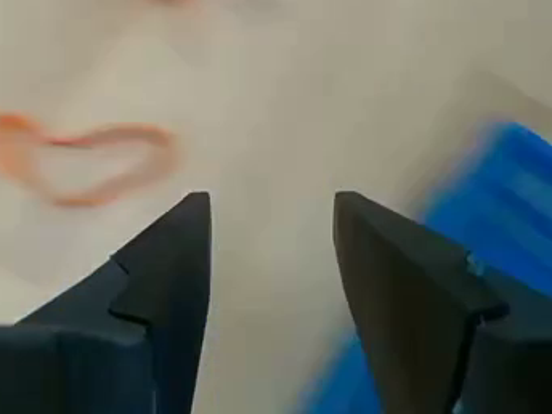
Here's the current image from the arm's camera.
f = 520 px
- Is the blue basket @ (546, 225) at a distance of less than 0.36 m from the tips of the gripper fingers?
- Yes.
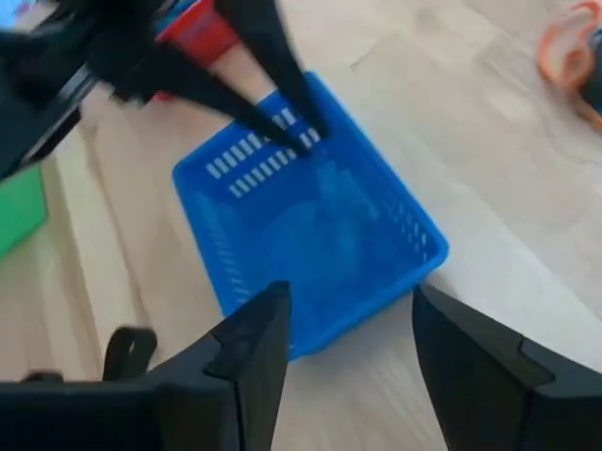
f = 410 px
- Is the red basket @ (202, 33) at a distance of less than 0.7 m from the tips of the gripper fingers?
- Yes.
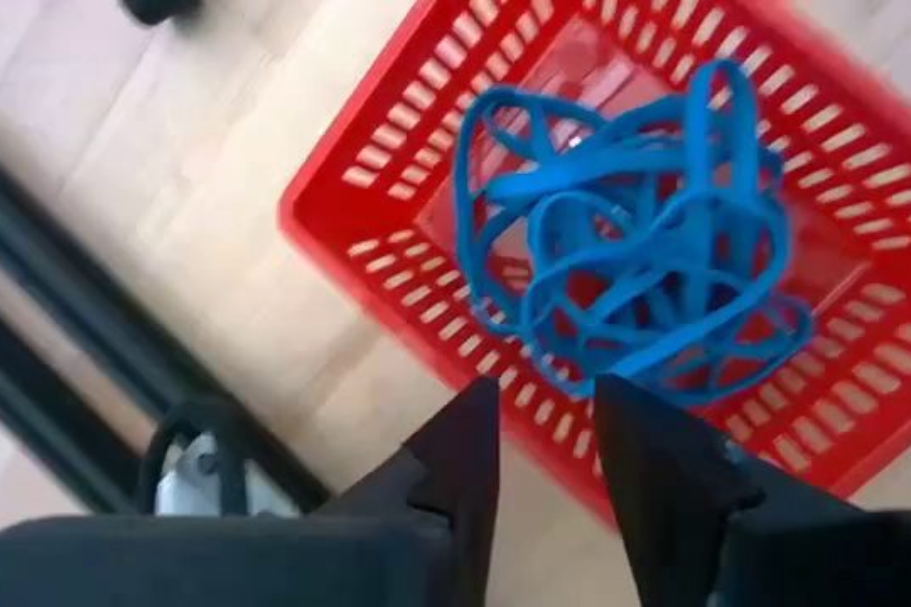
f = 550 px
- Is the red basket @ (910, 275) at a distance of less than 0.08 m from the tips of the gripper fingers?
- No.
